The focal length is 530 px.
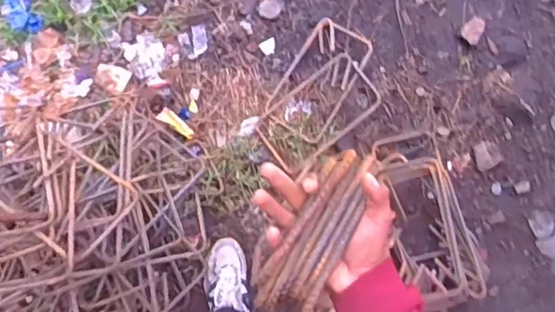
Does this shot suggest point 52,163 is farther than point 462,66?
No

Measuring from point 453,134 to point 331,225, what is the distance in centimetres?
97.5

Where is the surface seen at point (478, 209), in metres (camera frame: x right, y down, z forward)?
(0.541, 0.141, 1.410)

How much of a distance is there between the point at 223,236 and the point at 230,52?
499 millimetres

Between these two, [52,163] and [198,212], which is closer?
[52,163]

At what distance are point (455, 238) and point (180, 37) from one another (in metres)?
0.912

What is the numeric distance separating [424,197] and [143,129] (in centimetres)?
75.7

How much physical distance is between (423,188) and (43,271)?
93.8 cm

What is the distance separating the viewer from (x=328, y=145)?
4.683 feet

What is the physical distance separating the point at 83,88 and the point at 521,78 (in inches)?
47.42

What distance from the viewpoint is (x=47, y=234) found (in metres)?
1.100

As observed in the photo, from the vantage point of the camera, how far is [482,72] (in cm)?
141.0

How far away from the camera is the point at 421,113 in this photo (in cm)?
142.6

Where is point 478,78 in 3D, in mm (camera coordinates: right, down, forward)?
(558, -215, 1414)

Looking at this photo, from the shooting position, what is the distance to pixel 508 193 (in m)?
1.395

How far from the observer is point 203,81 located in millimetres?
1473

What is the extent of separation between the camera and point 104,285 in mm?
1326

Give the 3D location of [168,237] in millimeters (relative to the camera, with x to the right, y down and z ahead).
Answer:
(-271, 202, 1399)

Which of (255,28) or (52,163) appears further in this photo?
(255,28)

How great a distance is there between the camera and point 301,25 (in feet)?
4.816

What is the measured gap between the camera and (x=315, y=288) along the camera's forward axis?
53.3 cm
